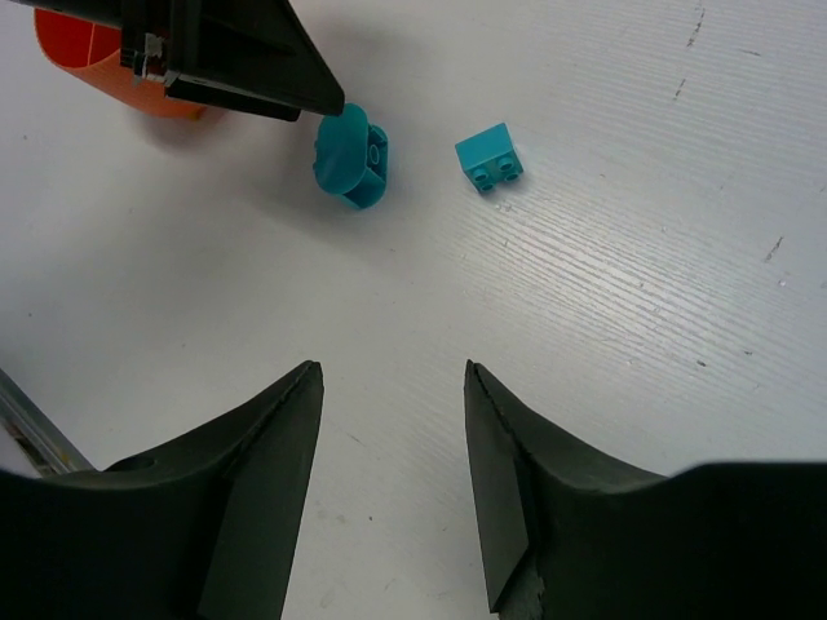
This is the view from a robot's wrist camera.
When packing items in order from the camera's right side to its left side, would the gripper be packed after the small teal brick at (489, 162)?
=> Yes
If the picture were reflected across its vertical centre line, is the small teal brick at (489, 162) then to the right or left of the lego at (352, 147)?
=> Left
